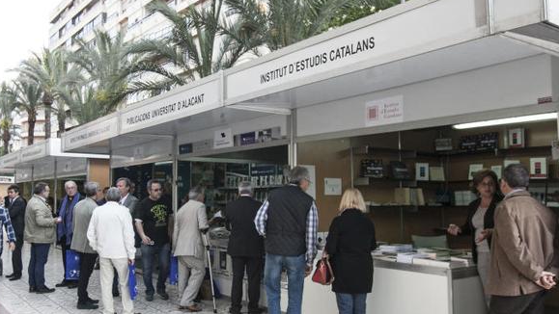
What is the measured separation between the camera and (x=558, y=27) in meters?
3.52

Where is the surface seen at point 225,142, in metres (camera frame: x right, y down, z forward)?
(-0.82, -0.23, 8.18)

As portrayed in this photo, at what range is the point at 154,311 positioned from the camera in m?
7.07

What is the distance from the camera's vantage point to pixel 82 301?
714 cm

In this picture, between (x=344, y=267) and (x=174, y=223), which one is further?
(x=174, y=223)

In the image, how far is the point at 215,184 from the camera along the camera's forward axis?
30.9 feet

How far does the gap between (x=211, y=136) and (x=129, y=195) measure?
157 centimetres

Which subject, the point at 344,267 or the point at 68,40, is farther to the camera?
the point at 68,40

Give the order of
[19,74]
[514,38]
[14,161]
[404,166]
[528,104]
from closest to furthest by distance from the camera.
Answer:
[514,38] → [528,104] → [404,166] → [14,161] → [19,74]

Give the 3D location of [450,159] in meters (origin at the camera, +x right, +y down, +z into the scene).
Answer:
(2.72, 0.04, 9.02)

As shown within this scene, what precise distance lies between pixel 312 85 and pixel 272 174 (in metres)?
3.27

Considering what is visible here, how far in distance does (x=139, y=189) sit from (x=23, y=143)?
53243 millimetres

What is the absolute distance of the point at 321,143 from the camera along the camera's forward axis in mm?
7350

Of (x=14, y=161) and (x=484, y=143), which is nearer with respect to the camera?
(x=484, y=143)

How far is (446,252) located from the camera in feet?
19.2

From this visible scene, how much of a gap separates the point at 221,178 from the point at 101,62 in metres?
13.9

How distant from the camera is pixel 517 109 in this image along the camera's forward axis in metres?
4.56

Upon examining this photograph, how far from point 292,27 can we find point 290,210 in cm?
777

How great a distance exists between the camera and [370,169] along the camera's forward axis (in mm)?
8282

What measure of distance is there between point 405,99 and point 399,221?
368cm

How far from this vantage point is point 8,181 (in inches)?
1581

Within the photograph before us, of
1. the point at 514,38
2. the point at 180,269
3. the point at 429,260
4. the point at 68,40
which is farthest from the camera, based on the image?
the point at 68,40

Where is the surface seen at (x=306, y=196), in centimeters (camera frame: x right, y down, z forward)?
(27, 40, 551)
